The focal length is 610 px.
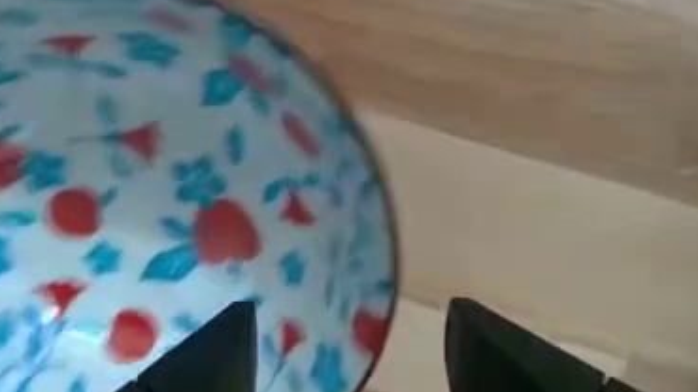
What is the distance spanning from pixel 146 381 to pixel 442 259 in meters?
0.133

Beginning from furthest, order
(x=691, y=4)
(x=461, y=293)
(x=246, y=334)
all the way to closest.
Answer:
1. (x=461, y=293)
2. (x=691, y=4)
3. (x=246, y=334)

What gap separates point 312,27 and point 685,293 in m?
0.139

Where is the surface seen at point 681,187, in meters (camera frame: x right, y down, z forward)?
(0.094, -0.002, 0.182)

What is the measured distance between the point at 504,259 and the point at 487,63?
0.061 metres

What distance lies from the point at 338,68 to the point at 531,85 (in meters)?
0.052

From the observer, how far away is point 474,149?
0.585 feet

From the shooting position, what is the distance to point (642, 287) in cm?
19.5

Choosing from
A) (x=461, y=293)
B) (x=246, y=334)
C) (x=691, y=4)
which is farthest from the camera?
(x=461, y=293)

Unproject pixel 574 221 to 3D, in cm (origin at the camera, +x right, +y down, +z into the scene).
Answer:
(6.6, 0.8, 18.6)

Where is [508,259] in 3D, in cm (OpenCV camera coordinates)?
(4.9, 2.0, 19.2)

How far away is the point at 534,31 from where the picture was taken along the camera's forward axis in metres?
0.167

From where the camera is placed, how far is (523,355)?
0.081m

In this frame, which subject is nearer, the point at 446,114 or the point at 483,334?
the point at 483,334

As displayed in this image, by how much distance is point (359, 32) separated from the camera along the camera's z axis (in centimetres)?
16.7

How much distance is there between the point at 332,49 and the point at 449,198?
55mm

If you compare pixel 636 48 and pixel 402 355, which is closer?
pixel 636 48

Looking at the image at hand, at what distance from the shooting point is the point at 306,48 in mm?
168

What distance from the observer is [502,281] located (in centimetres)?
19.5

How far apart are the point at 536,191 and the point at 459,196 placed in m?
0.022

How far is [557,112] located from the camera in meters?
0.174

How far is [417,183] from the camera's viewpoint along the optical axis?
7.19 inches
